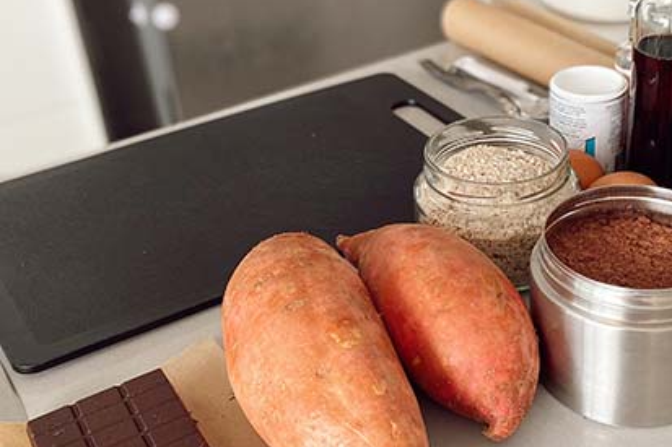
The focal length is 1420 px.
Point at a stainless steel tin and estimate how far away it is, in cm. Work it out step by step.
Pixel: (638, 322)
Edge pixels: (627, 426), (651, 187)
Span in pixels = sqrt((651 - 627)**2 + (426 - 187)**2) = 240 px
Physical span ~ 14.0 cm
Depth = focal length * physical span / span in pixels = 1420 * 14.0 / 240 = 82.8 cm
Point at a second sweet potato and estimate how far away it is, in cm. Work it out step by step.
Pixel: (451, 321)
Edge pixels: (381, 230), (524, 416)
Span in pixels = sqrt((524 - 381)**2 + (416 - 230)**2) = 235 px
Physical span ~ 13.6 cm
Depth = focal length * physical span / span in pixels = 1420 * 13.6 / 235 = 82.2 cm
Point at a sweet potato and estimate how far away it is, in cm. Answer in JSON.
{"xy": [327, 382], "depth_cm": 77.2}
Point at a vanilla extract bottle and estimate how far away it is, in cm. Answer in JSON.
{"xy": [669, 57], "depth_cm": 96.0}
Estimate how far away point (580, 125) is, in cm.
101.4
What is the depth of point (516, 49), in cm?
123.0
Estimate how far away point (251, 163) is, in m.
1.116
